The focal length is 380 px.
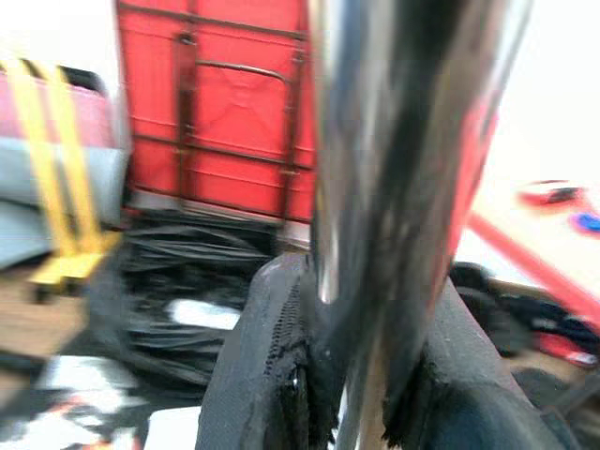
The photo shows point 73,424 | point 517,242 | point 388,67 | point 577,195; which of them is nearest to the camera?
point 388,67

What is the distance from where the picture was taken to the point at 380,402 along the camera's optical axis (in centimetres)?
6.4

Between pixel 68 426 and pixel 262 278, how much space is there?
3.541 feet

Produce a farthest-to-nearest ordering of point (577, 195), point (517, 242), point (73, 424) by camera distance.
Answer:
point (73, 424)
point (577, 195)
point (517, 242)

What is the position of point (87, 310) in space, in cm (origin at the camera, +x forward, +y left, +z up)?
(93.8, 52.2, -22.5)

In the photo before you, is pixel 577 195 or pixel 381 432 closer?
pixel 381 432

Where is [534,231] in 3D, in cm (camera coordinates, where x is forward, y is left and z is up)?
(51.8, -32.2, -1.6)

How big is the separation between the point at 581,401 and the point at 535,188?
22.12 inches

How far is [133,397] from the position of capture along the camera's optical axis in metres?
0.98

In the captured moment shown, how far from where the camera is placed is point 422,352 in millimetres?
64

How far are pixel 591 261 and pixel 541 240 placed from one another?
0.186ft

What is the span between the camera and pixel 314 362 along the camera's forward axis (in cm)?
6.3

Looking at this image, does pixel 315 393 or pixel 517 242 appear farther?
pixel 517 242

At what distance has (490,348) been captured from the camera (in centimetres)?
6.4

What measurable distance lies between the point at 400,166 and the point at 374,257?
0.048 feet

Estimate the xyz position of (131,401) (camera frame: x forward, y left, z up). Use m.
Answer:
(0.975, 0.429, -0.467)

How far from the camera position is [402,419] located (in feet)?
0.22

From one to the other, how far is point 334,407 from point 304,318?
0.61 inches

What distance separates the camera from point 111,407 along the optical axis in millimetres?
939

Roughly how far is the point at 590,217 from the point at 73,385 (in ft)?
3.88

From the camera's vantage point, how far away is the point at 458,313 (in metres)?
0.07

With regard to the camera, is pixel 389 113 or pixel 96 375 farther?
pixel 96 375

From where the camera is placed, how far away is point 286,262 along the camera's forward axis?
0.257 ft
